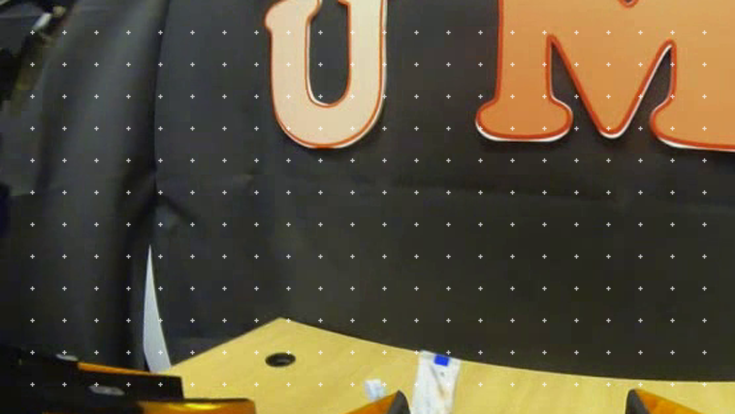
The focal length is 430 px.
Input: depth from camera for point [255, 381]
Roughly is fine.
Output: Maybe 530 mm.
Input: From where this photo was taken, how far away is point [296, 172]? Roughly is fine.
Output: Roughly 701 mm from the viewpoint.
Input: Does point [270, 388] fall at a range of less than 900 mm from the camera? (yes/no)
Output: yes
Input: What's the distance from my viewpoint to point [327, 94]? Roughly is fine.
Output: 637 mm or so.
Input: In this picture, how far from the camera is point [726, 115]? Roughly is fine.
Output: Looks like 327 mm.
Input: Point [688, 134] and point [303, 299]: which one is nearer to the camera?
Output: Point [688, 134] sits closer.
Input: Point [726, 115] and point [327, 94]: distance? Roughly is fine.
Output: Roughly 548 mm in a straight line.
